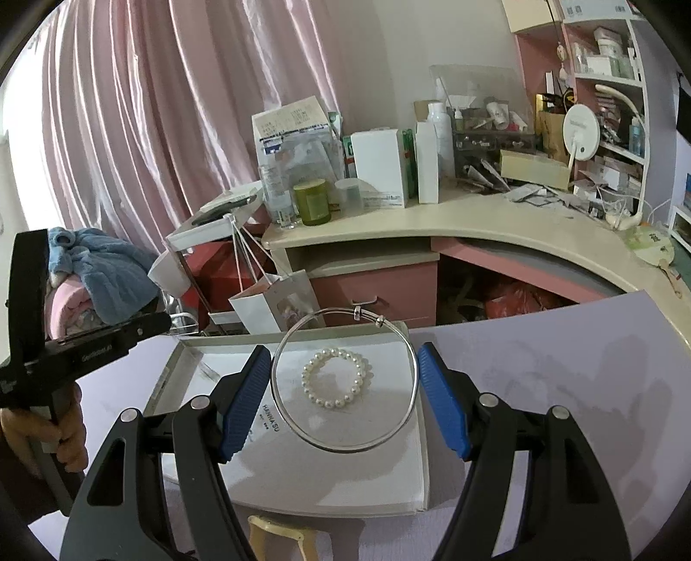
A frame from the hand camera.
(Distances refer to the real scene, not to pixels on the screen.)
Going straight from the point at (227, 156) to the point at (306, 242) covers 19.8 inches.
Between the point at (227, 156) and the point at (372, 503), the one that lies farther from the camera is the point at (227, 156).
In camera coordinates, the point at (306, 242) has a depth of 22.4 inches.
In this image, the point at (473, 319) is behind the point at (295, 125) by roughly 8.2 inches.
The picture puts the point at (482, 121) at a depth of 24.8 inches.
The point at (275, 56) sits 24.6 inches from the camera.
